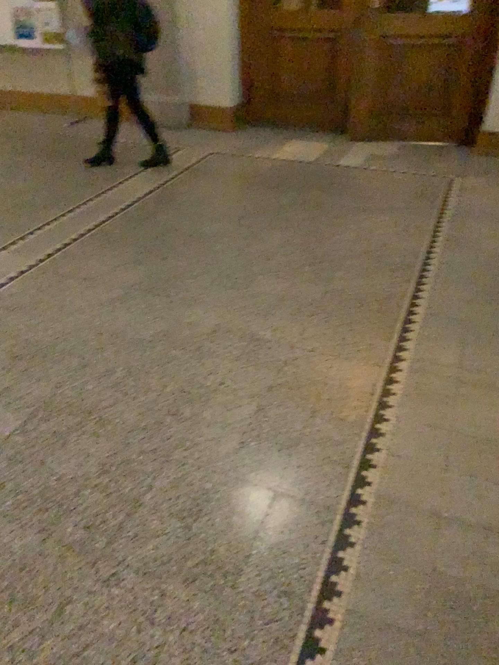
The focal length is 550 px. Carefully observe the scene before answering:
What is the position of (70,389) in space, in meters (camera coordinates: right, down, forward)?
(-0.73, 0.26, 2.25)

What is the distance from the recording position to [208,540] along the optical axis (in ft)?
5.41

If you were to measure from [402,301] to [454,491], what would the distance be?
1.24 metres

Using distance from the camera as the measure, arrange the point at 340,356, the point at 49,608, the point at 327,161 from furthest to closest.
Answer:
the point at 327,161 > the point at 340,356 > the point at 49,608

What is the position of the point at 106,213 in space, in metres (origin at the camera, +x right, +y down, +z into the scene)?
(-1.00, -0.79, 3.89)

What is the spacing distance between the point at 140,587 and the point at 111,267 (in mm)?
2025

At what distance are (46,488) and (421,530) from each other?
1203 mm

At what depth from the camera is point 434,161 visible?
494 cm

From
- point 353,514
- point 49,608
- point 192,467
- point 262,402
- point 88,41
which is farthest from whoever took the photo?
point 88,41

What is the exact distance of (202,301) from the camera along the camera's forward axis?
2852 mm

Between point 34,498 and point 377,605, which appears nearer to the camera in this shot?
point 377,605

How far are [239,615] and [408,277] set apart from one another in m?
2.11

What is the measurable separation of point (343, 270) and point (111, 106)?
250 centimetres

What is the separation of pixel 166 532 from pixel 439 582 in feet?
2.62

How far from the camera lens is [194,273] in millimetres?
3119

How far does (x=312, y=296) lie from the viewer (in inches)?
114

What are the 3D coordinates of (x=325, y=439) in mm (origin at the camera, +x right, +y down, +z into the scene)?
(279, 415, 2006)

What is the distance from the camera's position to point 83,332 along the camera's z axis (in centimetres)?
260

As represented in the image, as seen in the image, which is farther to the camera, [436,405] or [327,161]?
[327,161]

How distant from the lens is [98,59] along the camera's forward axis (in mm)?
4145

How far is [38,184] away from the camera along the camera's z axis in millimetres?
4398

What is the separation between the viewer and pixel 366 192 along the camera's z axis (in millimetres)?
4211
